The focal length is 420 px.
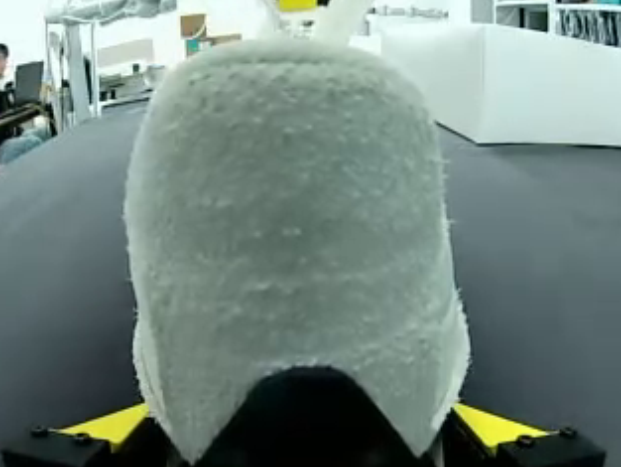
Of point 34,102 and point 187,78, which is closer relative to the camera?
point 187,78

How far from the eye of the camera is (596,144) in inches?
18.47

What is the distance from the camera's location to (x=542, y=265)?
214 mm

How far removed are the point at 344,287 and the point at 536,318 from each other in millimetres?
148

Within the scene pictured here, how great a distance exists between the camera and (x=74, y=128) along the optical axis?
0.790 meters

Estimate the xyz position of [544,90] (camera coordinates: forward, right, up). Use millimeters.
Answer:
(426, 281, 176)

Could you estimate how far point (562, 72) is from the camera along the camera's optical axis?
41.6cm

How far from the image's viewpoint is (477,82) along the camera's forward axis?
16.82 inches

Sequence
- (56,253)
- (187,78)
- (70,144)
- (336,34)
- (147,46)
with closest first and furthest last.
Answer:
(187,78) < (336,34) < (56,253) < (70,144) < (147,46)

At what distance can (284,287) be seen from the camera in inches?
2.66

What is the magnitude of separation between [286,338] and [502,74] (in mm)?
455

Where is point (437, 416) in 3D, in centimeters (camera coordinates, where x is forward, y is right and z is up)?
(8.5, 2.9, -4.1)

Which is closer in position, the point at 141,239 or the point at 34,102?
the point at 141,239

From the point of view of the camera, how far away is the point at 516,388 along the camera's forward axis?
0.137m

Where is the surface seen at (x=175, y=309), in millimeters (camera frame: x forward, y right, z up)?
(70, -24, -13)

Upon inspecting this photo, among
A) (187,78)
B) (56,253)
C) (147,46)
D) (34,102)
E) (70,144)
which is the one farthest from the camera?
(147,46)

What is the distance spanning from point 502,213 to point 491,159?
5.48 inches

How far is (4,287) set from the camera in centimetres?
21.6

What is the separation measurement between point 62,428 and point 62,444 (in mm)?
79

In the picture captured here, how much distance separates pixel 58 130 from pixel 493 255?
233.8 centimetres

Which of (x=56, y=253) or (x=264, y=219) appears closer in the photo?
(x=264, y=219)

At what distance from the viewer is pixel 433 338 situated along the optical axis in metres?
0.078

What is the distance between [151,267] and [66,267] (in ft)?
0.687
